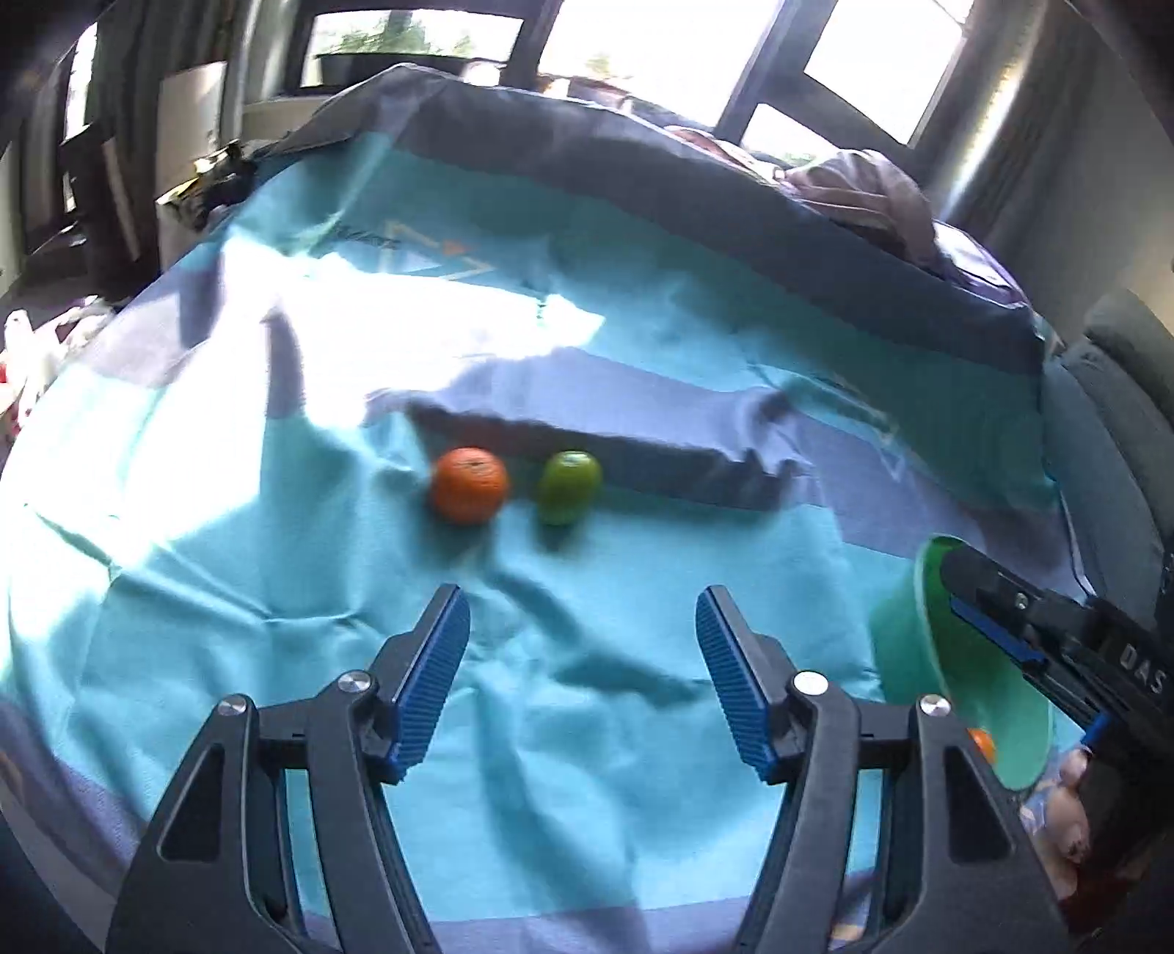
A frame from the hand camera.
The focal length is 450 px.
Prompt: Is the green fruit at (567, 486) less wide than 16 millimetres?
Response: no

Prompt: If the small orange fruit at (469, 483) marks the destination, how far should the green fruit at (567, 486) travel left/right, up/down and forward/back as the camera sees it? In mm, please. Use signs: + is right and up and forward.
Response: (-48, 1, -26)

